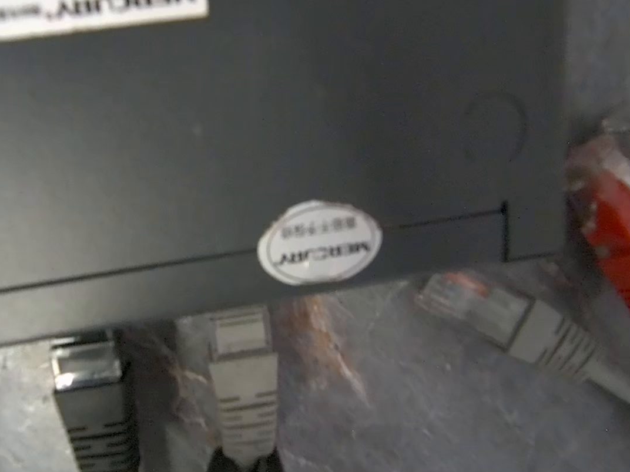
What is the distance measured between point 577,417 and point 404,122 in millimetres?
95

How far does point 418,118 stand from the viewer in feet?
0.227

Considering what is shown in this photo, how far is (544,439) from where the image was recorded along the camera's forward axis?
11.6 centimetres

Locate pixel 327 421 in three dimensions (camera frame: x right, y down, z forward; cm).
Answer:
(0.2, 4.3, 9.9)

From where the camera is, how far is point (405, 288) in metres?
0.099

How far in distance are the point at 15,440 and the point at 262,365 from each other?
6.0 centimetres

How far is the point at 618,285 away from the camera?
101mm

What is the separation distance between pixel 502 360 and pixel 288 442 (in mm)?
57

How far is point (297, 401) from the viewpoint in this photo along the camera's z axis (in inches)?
3.77

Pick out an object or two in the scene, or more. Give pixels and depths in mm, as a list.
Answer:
- black plug (91, 386): 68 mm
- grey plug (243, 374): 80 mm
- switch (96, 150): 56 mm

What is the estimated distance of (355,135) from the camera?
0.067 metres

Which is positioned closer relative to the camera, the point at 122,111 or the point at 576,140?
the point at 122,111

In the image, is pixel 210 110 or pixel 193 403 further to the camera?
pixel 193 403

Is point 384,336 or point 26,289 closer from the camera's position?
point 26,289

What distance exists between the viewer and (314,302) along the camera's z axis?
9.3 centimetres

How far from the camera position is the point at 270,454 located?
0.086 metres

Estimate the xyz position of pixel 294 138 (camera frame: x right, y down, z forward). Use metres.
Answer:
(-0.004, -0.015, 0.064)

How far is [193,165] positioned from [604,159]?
0.085 meters
